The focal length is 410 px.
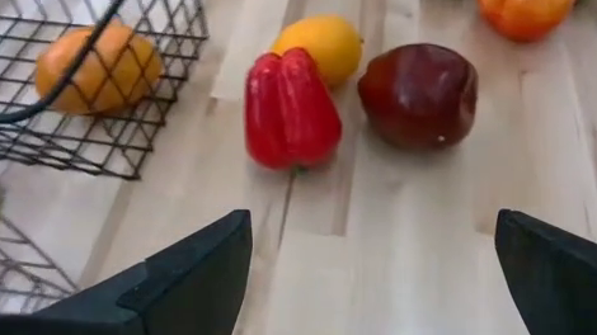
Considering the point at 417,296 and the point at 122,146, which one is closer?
the point at 417,296

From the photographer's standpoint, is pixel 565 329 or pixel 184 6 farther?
pixel 184 6

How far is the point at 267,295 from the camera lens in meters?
0.272

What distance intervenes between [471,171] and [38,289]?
312mm

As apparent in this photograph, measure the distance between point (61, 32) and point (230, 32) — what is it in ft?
0.554

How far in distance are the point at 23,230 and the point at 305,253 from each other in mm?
207

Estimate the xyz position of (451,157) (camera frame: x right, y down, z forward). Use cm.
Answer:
(11.7, -0.7, 30.3)

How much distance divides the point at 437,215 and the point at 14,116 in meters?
0.252

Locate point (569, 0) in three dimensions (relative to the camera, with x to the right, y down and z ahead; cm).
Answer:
(22.3, -13.8, 31.2)

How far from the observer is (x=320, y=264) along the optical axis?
277 millimetres

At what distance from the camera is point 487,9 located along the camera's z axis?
1.124 ft

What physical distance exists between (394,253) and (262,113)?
0.420 ft

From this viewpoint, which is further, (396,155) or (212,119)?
(212,119)

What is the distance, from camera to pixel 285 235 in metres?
0.291

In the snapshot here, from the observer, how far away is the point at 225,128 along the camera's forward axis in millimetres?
342

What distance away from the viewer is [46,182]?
1.104 ft

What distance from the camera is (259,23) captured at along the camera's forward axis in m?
0.402

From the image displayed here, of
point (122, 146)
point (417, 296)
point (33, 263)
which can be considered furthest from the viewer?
point (122, 146)

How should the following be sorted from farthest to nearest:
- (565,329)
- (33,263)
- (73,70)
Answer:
1. (33,263)
2. (73,70)
3. (565,329)

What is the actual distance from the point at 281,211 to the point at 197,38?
0.659 feet

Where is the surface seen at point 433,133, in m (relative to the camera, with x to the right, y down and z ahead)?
(0.092, -0.023, 0.271)

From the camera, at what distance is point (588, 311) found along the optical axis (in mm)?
69

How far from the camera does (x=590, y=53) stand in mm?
336
